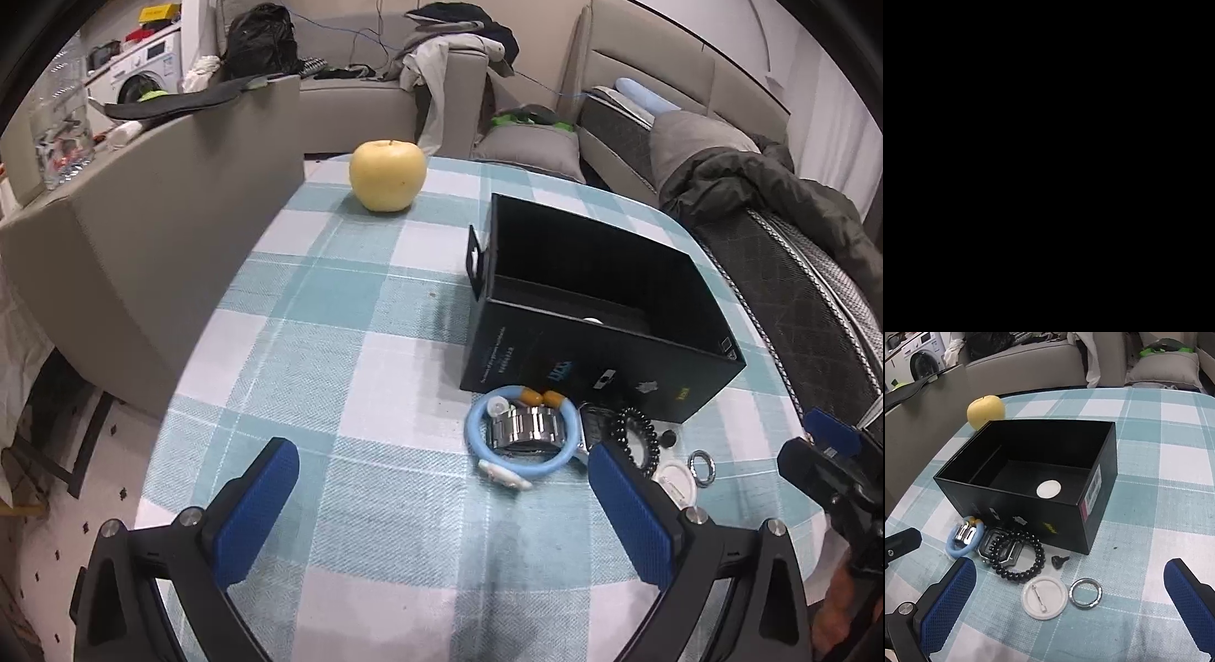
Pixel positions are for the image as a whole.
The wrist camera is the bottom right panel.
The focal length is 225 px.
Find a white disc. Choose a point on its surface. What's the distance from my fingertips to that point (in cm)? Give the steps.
Where the fingertips would meet: at (1073, 556), depth ≈ 12.9 cm
White disc: at (1049, 489), depth ≈ 26.9 cm
Forward = object depth - fingertip depth = 26.9 - 12.9 = 14.0 cm
Right of the fingertips ≈ -2.7 cm
Down from the fingertips ≈ -4.3 cm
Distance = √(forward² + right² + down²) = √(14.0² + (-2.7)² + (-4.3)²) = 14.9 cm
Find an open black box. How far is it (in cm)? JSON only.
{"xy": [1028, 475], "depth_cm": 29.8}
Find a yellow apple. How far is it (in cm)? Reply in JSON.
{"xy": [985, 411], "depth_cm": 36.5}
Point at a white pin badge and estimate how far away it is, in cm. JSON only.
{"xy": [1045, 596], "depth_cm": 18.3}
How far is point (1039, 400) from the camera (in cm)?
47.9
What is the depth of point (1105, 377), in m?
1.215
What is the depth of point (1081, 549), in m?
0.204
